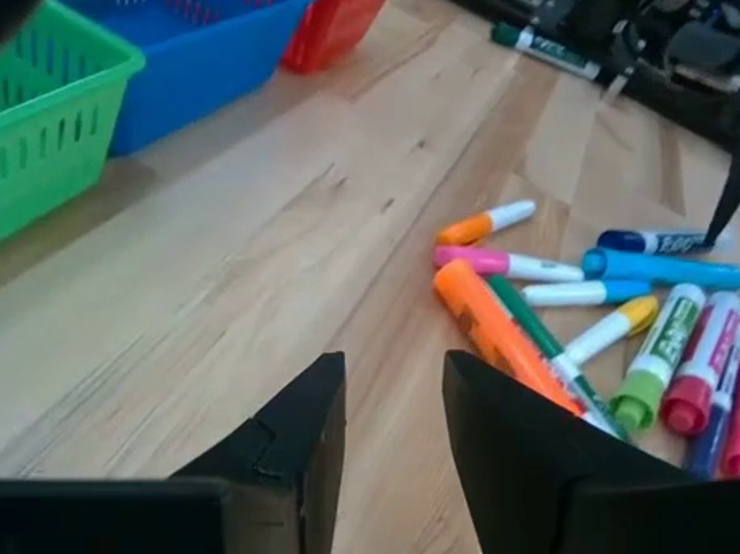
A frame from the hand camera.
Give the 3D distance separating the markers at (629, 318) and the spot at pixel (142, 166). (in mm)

241 mm

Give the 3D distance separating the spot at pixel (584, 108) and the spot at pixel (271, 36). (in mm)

327 mm

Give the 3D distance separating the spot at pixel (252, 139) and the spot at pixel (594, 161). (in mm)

272 mm

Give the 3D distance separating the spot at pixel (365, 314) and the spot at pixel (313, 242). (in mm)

42 mm

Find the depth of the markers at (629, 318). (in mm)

262 mm

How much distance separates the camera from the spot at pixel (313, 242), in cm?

23.1 cm

